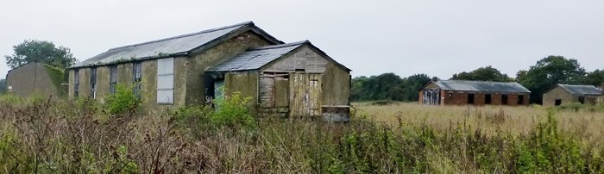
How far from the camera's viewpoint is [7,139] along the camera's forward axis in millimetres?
6953

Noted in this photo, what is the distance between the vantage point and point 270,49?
19.4m

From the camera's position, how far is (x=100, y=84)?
24750 mm

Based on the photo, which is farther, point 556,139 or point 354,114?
point 354,114

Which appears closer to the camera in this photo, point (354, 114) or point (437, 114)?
point (354, 114)

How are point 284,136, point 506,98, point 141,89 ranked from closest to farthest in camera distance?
point 284,136 < point 141,89 < point 506,98

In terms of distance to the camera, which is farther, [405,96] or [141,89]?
[405,96]

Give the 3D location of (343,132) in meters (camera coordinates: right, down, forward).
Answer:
(0.70, 0.76, 9.84)

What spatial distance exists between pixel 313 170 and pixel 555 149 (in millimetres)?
2585

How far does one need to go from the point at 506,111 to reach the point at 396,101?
34.8 m

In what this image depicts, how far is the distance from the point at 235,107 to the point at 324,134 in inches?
212

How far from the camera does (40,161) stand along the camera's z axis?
6113 millimetres

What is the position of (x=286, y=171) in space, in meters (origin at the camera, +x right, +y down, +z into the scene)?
(-0.15, 0.87, 6.02)

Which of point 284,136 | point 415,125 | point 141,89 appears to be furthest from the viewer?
point 141,89

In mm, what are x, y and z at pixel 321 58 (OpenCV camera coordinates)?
(629, -937, 19000)

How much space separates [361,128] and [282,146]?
7.47 feet

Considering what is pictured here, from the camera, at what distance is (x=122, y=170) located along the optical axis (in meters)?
5.29

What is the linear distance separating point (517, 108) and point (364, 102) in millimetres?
25655

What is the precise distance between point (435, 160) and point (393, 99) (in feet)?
195

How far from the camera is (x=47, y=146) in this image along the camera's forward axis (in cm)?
655

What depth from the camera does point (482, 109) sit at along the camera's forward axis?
27094mm

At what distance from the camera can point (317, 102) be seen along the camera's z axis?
18328 millimetres

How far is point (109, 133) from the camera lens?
7500 mm
